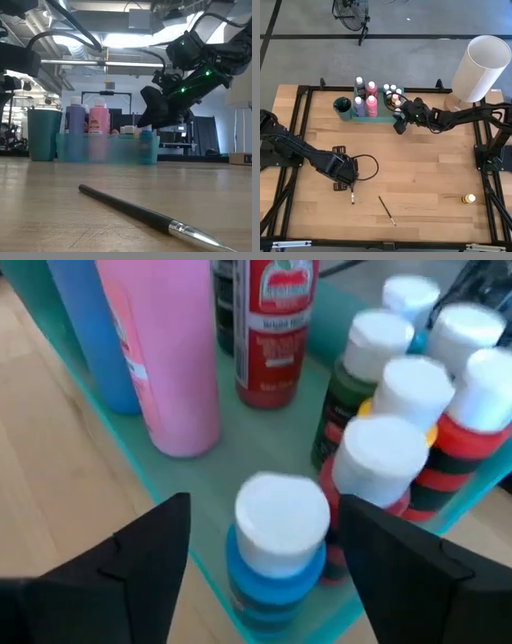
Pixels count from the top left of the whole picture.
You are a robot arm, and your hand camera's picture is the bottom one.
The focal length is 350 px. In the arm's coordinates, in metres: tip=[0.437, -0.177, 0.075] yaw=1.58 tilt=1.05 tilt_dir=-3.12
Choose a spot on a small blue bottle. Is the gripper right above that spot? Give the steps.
Small blue bottle: at (275, 564)
Spot straight below the gripper: (268, 508)
Gap right in the picture ~ 0.001 m
Gap up in the picture ~ -0.018 m
Picture right, in the arm's axes = (cos(yaw), sin(yaw)) = (cos(1.58), sin(1.58)) = (-0.009, 1.000)
Picture up, in the arm's axes = (-sin(yaw), cos(yaw)) = (-1.000, -0.009)
Move = gap right * picture right + gap up * picture up = 0.001 * (-0.009, 1.000) + (-0.018) * (-1.000, -0.009) = (0.018, 0.001) m
New position = tip + move = (0.437, -0.177) + (0.018, 0.001) = (0.455, -0.176) m
Length of the move = sqrt(0.018**2 + 0.001**2) = 0.018 m
Lined up (within 0.02 m)? 0.018 < 0.02, so yes
